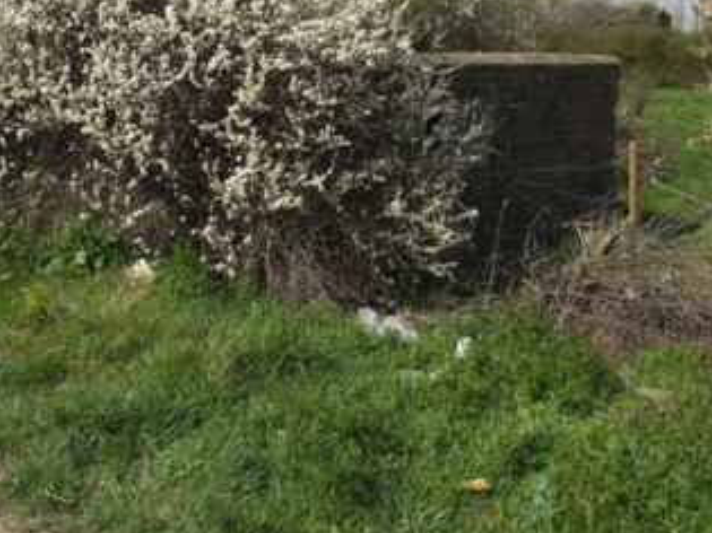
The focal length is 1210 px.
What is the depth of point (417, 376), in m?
5.543
